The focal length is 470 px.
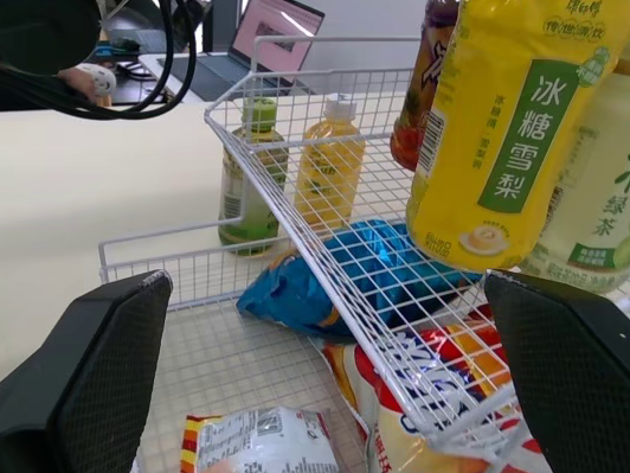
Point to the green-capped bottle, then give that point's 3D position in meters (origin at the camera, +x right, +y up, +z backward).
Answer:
(612, 192), at (0.133, 0.020, -0.212)

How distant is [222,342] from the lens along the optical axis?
1.353ft

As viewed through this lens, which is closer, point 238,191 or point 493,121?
point 493,121

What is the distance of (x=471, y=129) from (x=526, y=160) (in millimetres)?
26

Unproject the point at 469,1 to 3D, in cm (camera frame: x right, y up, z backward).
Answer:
(6.1, 9.2, -18.5)

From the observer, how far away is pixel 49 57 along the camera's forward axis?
26.5cm

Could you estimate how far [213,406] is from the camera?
359 millimetres

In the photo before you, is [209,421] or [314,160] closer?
[209,421]

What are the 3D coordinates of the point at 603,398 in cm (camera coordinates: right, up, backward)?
(4.0, -2.3, -6.6)

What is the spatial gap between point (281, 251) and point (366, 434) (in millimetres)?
230

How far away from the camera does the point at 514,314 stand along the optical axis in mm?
92

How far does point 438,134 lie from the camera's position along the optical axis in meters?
0.209

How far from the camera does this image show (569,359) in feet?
0.242

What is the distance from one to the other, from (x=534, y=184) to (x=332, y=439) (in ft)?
0.786

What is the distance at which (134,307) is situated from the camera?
7.8 cm

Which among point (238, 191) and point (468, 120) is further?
point (238, 191)

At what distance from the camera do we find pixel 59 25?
25.7 centimetres

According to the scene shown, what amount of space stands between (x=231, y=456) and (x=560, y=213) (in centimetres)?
24.3
